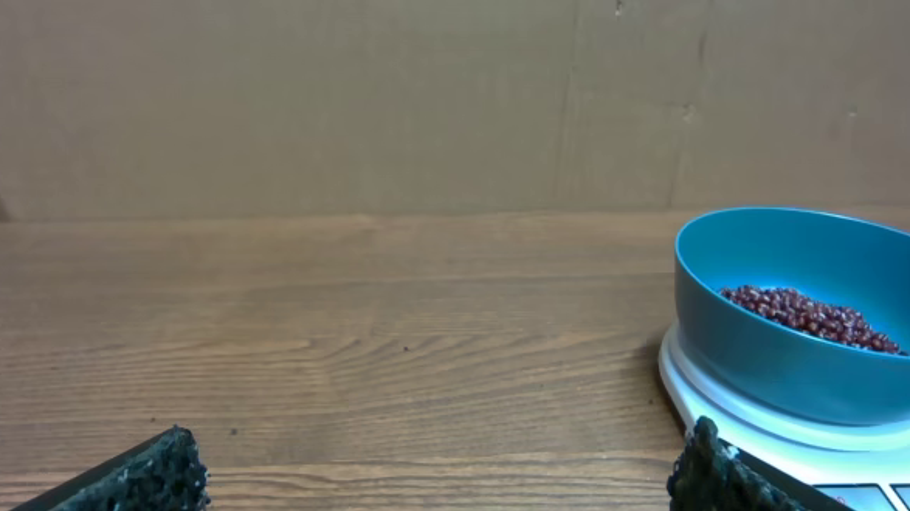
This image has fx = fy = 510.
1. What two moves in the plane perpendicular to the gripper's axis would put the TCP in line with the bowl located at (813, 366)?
right: 0.174 meters, down: 0.070 meters
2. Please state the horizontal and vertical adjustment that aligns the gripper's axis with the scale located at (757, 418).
right: 0.172 meters, down: 0.120 meters
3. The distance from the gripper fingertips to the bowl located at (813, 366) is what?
0.226 meters
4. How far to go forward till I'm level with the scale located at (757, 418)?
0.146 meters
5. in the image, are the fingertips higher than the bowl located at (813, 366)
no
